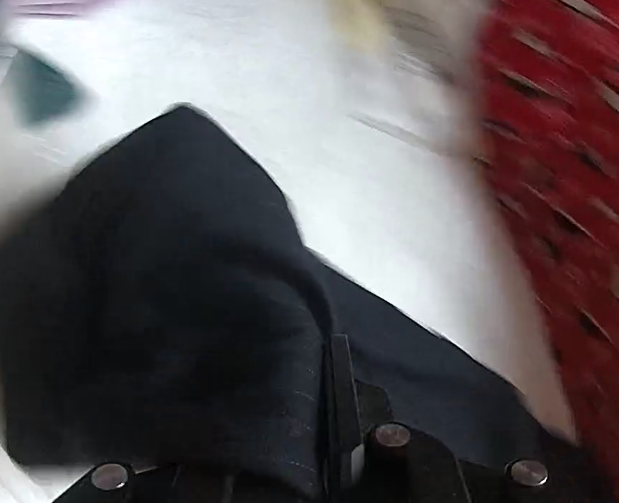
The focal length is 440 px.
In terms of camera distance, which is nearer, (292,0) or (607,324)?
(292,0)

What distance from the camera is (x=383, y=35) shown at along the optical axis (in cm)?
31.4

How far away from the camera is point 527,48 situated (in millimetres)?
315

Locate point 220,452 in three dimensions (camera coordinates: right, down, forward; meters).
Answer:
(-0.018, 0.040, 0.079)

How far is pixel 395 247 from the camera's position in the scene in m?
0.27

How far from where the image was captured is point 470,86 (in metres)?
0.35

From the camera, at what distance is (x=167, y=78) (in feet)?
0.70

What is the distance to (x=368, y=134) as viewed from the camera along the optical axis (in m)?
0.28

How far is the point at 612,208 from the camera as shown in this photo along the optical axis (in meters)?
0.31

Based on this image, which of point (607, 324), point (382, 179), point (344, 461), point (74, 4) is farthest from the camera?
point (607, 324)

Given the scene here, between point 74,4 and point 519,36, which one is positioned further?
point 519,36

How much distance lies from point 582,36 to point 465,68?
11.0cm

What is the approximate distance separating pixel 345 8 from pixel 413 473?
0.33m

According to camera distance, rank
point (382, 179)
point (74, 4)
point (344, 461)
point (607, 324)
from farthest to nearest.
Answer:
1. point (607, 324)
2. point (382, 179)
3. point (74, 4)
4. point (344, 461)

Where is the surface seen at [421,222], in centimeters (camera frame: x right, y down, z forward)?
(7.6, -2.0, 29.0)

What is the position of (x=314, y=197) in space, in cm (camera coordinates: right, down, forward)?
(0.3, -3.1, 24.7)

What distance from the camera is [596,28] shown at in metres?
0.27

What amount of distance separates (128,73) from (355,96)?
0.15 meters

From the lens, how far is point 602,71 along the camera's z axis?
0.28 metres

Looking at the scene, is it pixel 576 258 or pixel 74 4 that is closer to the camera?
pixel 74 4

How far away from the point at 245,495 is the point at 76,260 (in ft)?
0.38

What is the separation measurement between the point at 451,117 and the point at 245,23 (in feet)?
0.60

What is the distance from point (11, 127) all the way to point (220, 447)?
17.5 centimetres
